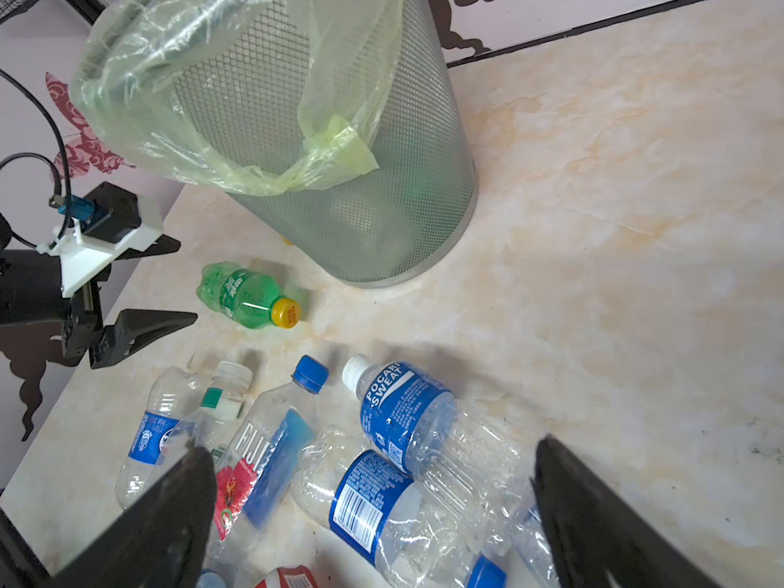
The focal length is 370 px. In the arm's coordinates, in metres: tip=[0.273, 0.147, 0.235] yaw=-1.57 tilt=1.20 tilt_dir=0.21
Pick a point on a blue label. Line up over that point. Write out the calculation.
Blue label: pixel (401, 393)
Going straight down, the gripper lands at: (512, 520)
Error right in the image ≈ -0.058 m
Error up in the image ≈ 0.073 m
Image right, in the arm's axes = (cos(yaw), sin(yaw)) = (cos(-1.57), sin(-1.57)) = (0.001, -1.000)
Image up, in the arm's axes = (-sin(yaw), cos(yaw)) = (1.000, 0.001)
Move = error right × image right + error up × image up = -0.058 × (0.001, -1.000) + 0.073 × (1.000, 0.001) = (0.073, 0.058) m
Target = tip + move = (0.273, 0.147) + (0.073, 0.058) = (0.346, 0.205) m
Length of the move = √(0.073² + 0.058²) = 0.093 m
Lined up already (within 0.02 m)? 0.093 ≥ 0.02, so no
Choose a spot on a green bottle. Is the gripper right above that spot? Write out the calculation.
Green bottle: pixel (242, 294)
Going straight down, the gripper lands at: (512, 520)
Error right in the image ≈ -0.246 m
Error up in the image ≈ 0.210 m
Image right, in the arm's axes = (cos(yaw), sin(yaw)) = (cos(-1.57), sin(-1.57)) = (0.001, -1.000)
Image up, in the arm's axes = (-sin(yaw), cos(yaw)) = (1.000, 0.001)
Move = error right × image right + error up × image up = -0.246 × (0.001, -1.000) + 0.210 × (1.000, 0.001) = (0.210, 0.246) m
Target = tip + move = (0.273, 0.147) + (0.210, 0.246) = (0.483, 0.393) m
Length of the move = √(0.210² + 0.246²) = 0.323 m
Lined up (within 0.02 m)? 0.323 ≥ 0.02, so no
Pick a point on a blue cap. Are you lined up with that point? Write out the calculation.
Blue cap: pixel (308, 374)
Going straight down, the gripper lands at: (512, 520)
Error right in the image ≈ -0.159 m
Error up in the image ≈ 0.113 m
Image right, in the arm's axes = (cos(yaw), sin(yaw)) = (cos(-1.57), sin(-1.57)) = (0.001, -1.000)
Image up, in the arm's axes = (-sin(yaw), cos(yaw)) = (1.000, 0.001)
Move = error right × image right + error up × image up = -0.159 × (0.001, -1.000) + 0.113 × (1.000, 0.001) = (0.113, 0.159) m
Target = tip + move = (0.273, 0.147) + (0.113, 0.159) = (0.386, 0.306) m
Length of the move = √(0.113² + 0.159²) = 0.195 m
Lined up (within 0.02 m)? 0.195 ≥ 0.02, so no
